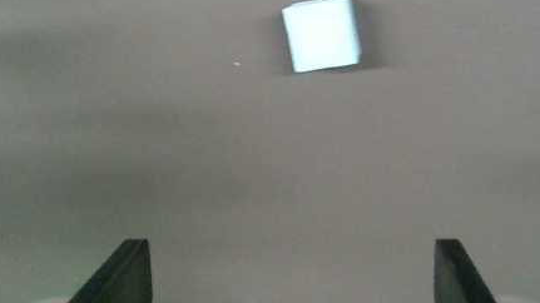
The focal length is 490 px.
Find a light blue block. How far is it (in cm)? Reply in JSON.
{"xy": [321, 26], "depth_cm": 44.7}
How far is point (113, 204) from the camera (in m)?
0.588
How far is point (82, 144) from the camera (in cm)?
57.2
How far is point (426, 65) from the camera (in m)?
0.501
